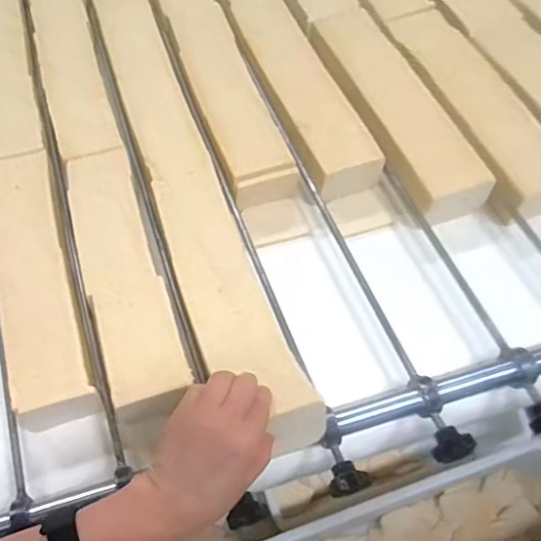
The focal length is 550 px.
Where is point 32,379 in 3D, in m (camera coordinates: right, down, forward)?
(-0.228, 0.103, 0.500)

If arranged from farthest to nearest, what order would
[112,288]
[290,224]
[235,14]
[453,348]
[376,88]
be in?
1. [235,14]
2. [376,88]
3. [290,224]
4. [453,348]
5. [112,288]

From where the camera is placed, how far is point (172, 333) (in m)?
0.532

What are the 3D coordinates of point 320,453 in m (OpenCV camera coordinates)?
(0.049, 0.178, 0.532)

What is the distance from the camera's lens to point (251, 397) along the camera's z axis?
0.421 m

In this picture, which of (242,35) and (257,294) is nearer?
(257,294)

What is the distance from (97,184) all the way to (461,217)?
0.430 meters

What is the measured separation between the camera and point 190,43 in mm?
799

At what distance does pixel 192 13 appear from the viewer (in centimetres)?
83.5

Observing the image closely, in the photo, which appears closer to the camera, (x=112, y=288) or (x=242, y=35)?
(x=112, y=288)

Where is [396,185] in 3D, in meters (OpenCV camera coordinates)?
(0.147, -0.098, 0.707)

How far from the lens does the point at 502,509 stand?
1.221 metres

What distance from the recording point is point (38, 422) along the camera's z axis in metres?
0.529

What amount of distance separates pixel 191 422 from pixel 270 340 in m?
0.150

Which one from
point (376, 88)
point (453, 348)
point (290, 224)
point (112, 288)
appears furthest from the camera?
point (376, 88)

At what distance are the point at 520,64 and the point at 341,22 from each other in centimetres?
23.4

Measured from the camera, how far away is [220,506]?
38.7 cm

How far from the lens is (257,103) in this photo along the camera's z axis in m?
0.733

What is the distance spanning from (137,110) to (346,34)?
0.305 metres

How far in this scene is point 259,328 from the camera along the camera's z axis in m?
0.535

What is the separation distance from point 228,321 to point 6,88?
462 mm

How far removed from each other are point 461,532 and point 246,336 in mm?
924

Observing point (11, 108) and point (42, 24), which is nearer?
point (11, 108)
